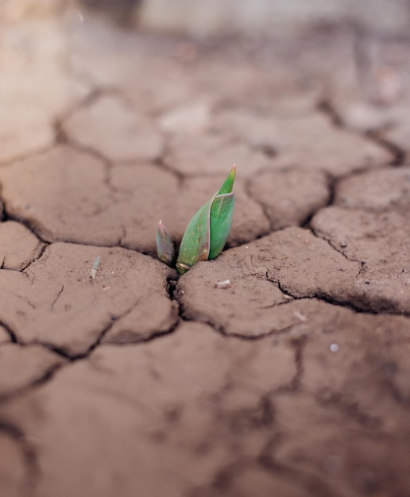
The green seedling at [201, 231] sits 13 inches from the camera.
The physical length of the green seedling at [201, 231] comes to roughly 2 inches.
